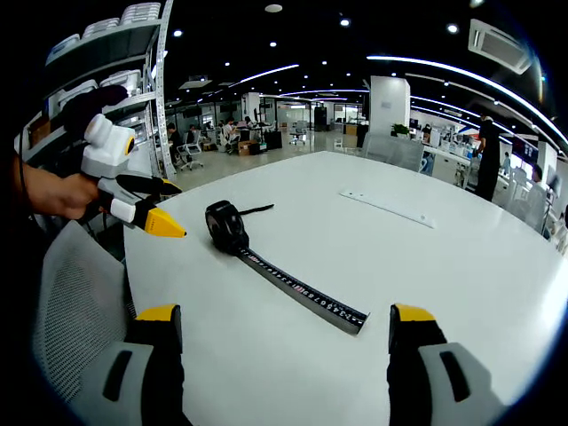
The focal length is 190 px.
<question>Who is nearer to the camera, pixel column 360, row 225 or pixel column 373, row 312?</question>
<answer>Pixel column 373, row 312, by the look of it.</answer>
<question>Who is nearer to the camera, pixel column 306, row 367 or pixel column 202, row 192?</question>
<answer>Pixel column 306, row 367, by the look of it.</answer>
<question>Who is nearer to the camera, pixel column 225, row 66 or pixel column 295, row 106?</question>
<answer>Pixel column 225, row 66, by the look of it.</answer>
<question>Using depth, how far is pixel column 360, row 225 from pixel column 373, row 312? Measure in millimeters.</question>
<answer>Just about 221 mm.</answer>
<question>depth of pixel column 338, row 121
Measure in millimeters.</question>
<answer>Looks like 5601 mm.</answer>
